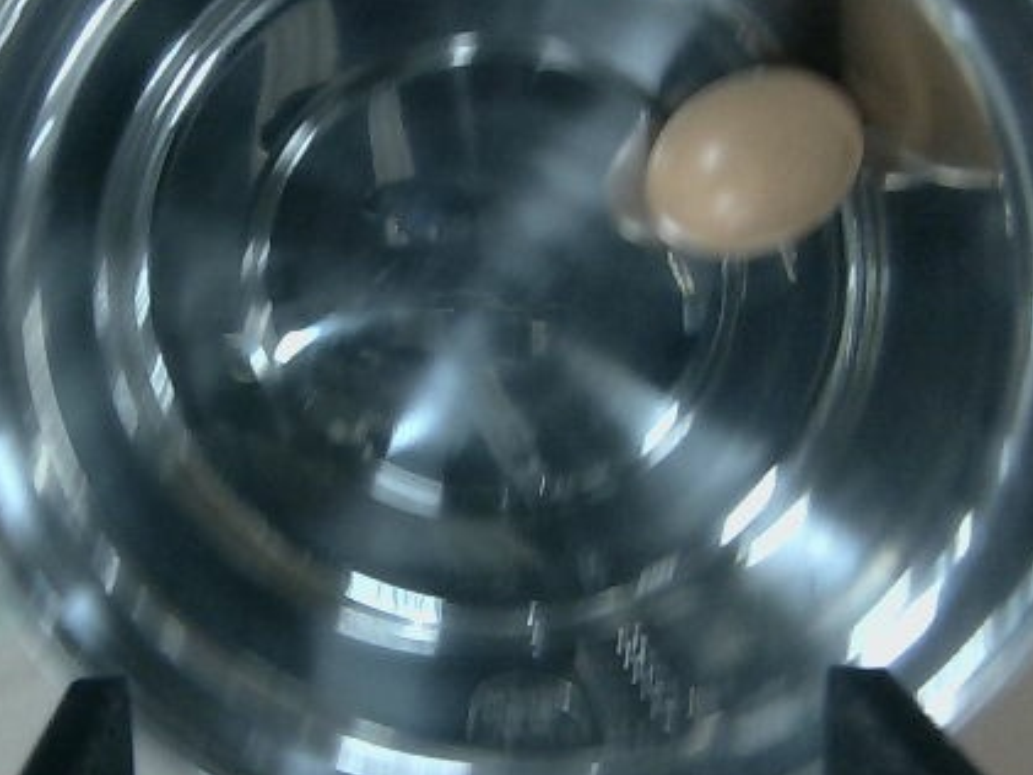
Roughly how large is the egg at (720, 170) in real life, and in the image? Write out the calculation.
Physical size ~ 6.3 cm
Endpoints: (611, 198), (861, 135)
Size in the image = sqrt((861 - 611)**2 + (198 - 135)**2) = 258 px
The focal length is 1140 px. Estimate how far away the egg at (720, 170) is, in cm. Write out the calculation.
Depth = focal length * physical size / size in the image = 1140 * 6.3 / 258 = 27.8 cm
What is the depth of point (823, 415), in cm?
29.1
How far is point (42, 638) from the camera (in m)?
0.228
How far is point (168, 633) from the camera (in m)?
0.237
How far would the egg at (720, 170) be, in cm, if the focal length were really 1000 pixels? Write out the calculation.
Depth = focal length * physical size / size in the image = 1000 * 6.3 / 258 = 24.4 cm
